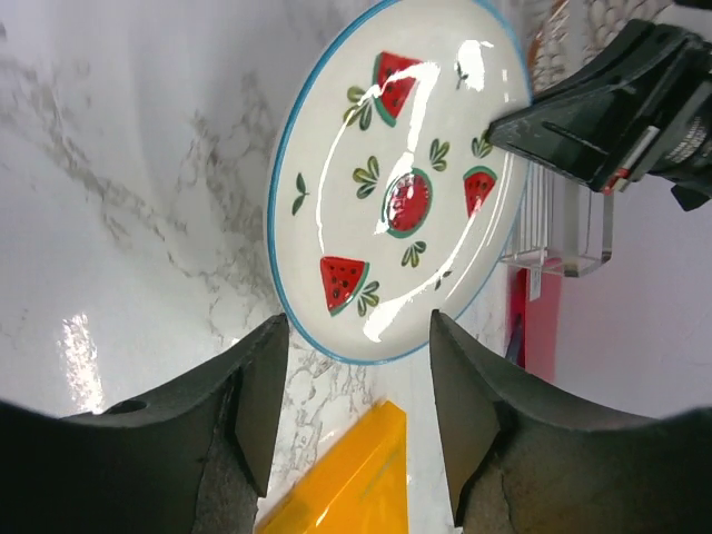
Question: How far away does point [600, 35] sit from the point where this was shot?
Answer: 55.7 cm

Question: Compare the depth of point [408, 42] and point [439, 500]. Which is farther?
Answer: Point [439, 500]

Question: Of the two, point [165, 58] and point [549, 194], which one is farther back?
Answer: Point [549, 194]

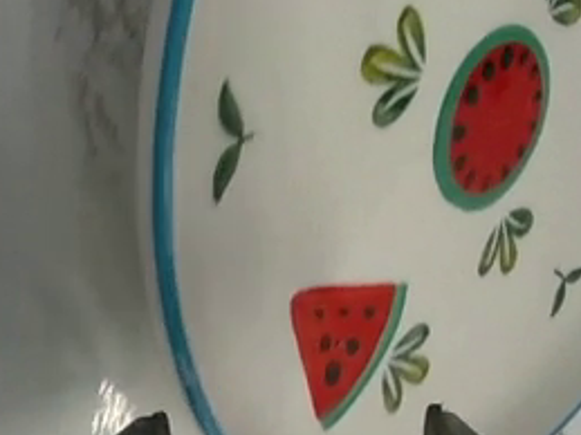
Question: How far away does point [290, 209] sit from the point where this was shot?
Answer: 17.2 cm

Question: Compare the depth of point [418, 75] and point [144, 41]. Which is farther?
Answer: Point [418, 75]

Question: Of the two, point [384, 288] and point [570, 290], which one is farther back?
Answer: Point [570, 290]

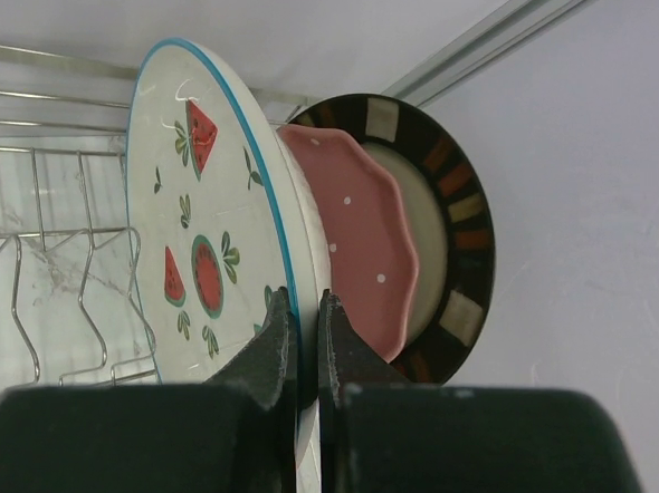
Question: How far away does point [311, 291] sit from the point where this was shot?
Answer: 12.0 cm

Question: Compare the depth of point [246, 116] and point [486, 229]. Which is farther?
Answer: Point [486, 229]

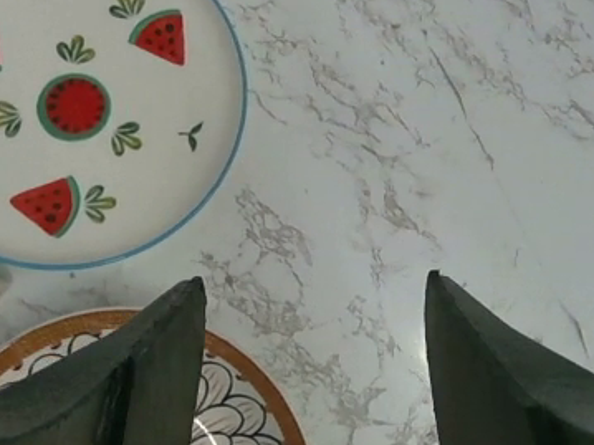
Question: How far away does point [301, 330] sit from the point where this was shot?
Answer: 39.0 cm

Question: Compare the depth of point [207, 43] and point [161, 353]. Which is farther?
Answer: Point [207, 43]

